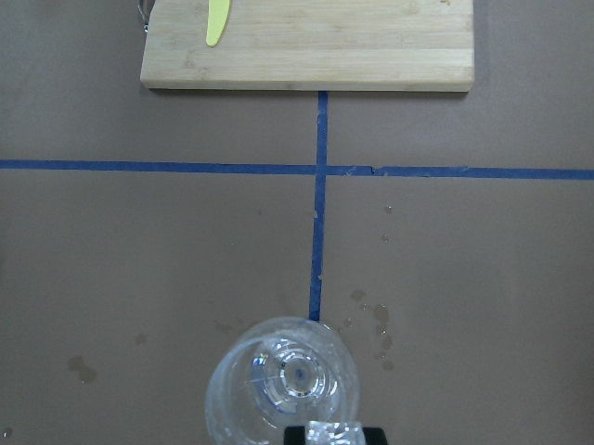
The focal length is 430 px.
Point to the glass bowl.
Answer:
(283, 379)

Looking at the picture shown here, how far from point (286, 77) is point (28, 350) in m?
0.361

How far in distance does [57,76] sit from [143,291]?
0.262 meters

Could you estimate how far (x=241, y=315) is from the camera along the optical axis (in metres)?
0.393

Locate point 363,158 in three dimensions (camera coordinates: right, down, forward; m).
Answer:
(0.063, -0.061, 0.414)

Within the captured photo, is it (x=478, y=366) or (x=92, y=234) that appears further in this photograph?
(x=92, y=234)

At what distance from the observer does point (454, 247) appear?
15.25 inches

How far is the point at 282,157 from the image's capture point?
1.385 feet

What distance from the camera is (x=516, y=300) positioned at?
0.373 m

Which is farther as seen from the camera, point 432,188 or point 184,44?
point 184,44

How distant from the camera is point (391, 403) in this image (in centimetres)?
36.5

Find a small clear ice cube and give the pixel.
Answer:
(334,432)

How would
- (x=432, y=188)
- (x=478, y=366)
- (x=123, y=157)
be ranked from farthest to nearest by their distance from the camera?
1. (x=123, y=157)
2. (x=432, y=188)
3. (x=478, y=366)

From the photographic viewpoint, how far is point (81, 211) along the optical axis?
1.416ft

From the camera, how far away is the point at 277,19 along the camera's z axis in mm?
436

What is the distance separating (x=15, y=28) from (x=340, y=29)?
1.223ft

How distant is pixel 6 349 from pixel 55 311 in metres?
0.058

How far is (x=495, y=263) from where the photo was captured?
0.381 metres

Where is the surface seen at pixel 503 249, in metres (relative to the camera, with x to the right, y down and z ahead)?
(0.183, 0.026, 0.383)
